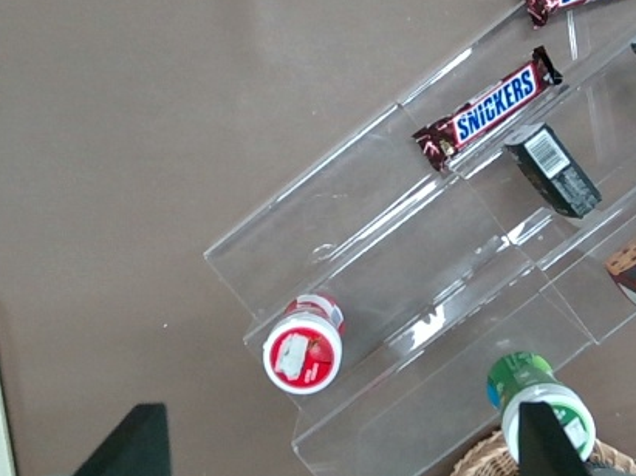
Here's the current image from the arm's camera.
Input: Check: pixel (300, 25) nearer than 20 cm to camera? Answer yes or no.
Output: no
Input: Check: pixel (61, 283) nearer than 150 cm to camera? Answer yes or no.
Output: yes
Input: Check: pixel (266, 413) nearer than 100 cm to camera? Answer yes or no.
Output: yes
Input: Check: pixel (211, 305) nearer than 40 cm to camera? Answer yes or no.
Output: no
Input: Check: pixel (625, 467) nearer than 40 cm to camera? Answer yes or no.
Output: no
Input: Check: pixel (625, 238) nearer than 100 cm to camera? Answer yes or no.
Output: yes
